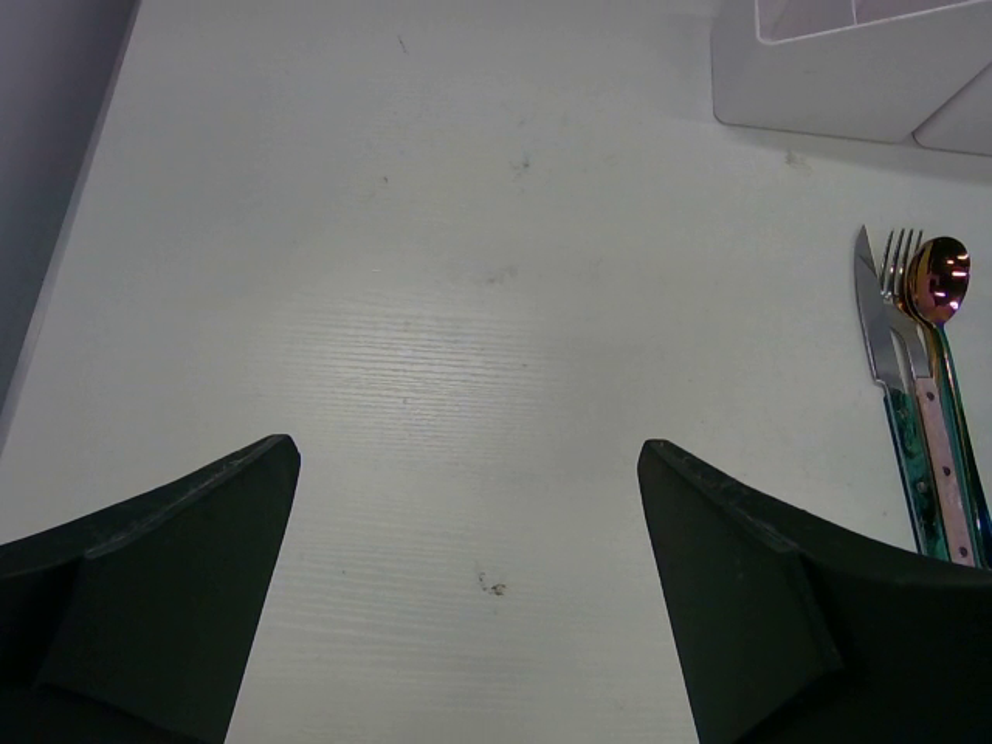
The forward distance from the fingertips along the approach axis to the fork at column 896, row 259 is 9.2 inches.
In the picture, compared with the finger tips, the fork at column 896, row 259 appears higher.
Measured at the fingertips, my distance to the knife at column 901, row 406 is 13.2 inches.
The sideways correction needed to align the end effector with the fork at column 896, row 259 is 10.8 inches to the right.
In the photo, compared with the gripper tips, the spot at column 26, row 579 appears lower.
